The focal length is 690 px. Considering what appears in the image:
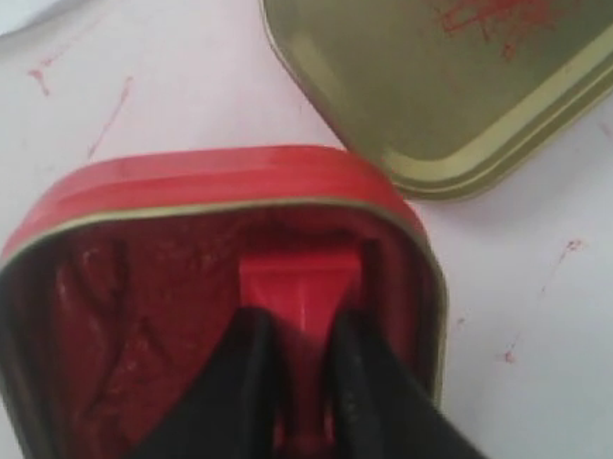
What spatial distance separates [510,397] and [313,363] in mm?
122

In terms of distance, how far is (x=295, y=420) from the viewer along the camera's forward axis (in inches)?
4.00

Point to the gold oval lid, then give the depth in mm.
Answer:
[513,30], 184 mm

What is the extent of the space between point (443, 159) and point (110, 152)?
87 millimetres

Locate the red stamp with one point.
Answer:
(299, 290)

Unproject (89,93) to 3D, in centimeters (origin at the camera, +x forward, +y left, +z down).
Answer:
(16.8, 5.3, -3.3)

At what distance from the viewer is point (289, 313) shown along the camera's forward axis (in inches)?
4.45

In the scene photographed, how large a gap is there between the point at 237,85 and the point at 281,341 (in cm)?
8.3

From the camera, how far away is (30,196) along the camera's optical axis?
0.17 metres

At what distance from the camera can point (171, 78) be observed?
6.74 inches

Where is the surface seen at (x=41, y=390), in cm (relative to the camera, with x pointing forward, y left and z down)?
(14.9, 5.6, 3.4)

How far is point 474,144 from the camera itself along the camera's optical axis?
0.19m

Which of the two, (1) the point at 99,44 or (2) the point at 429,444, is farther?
(1) the point at 99,44

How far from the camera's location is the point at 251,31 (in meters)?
0.17

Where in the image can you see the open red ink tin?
(78, 354)

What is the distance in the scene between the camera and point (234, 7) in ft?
0.56

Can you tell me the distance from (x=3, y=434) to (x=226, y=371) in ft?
0.37

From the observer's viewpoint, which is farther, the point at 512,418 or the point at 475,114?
the point at 512,418

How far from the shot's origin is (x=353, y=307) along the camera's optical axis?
115 millimetres

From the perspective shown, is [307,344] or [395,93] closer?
[307,344]
